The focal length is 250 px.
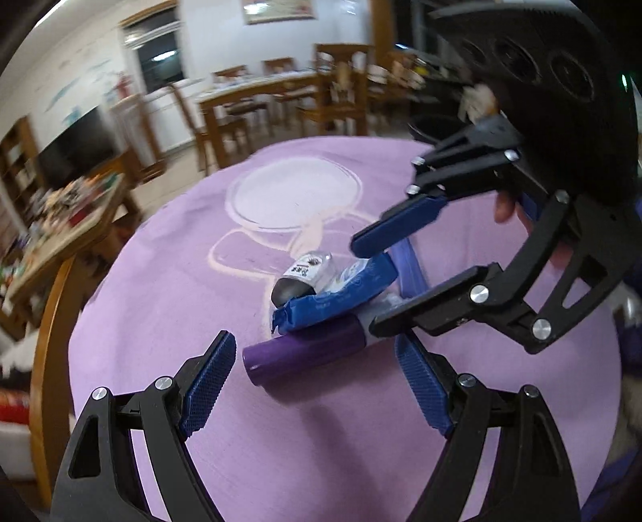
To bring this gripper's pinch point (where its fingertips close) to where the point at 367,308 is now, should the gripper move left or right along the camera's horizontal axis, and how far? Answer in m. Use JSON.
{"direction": "right", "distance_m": 0.028}

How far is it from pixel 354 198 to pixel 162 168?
10.681ft

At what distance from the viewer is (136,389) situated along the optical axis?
0.129 metres

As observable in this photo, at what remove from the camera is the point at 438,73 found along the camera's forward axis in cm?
250.3

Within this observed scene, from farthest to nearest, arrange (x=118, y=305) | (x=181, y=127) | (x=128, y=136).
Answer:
(x=181, y=127)
(x=128, y=136)
(x=118, y=305)

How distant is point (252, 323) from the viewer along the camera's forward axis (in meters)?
0.164

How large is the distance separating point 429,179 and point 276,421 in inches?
6.10

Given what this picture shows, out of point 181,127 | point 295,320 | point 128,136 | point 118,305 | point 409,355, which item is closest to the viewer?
point 409,355

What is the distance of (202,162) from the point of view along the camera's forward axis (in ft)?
6.736

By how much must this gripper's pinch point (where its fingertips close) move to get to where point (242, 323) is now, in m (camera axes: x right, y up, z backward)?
(-0.051, -0.003, -0.035)

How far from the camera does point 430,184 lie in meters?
0.114

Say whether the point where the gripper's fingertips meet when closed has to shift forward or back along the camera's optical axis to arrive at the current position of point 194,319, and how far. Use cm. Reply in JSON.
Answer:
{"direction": "forward", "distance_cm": 3.9}

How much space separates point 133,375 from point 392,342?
0.186 meters

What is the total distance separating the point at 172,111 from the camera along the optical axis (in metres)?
2.392

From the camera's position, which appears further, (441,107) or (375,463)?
(441,107)

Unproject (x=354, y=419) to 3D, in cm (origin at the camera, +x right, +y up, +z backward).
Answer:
(2.1, -8.1, -11.6)

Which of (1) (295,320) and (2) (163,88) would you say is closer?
(1) (295,320)

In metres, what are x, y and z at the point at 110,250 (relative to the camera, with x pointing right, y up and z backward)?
(-1.316, 0.115, -1.190)

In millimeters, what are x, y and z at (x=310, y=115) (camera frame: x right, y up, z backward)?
(-41, 1203, -1698)

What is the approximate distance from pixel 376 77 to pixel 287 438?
3.833 m

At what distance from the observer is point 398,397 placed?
4.74 inches

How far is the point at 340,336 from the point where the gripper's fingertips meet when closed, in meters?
0.016

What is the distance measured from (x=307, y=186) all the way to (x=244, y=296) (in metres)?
0.159

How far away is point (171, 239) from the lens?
240mm

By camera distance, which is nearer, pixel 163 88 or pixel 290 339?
pixel 290 339

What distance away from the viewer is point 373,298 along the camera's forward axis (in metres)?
0.131

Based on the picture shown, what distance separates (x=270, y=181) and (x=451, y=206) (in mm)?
219
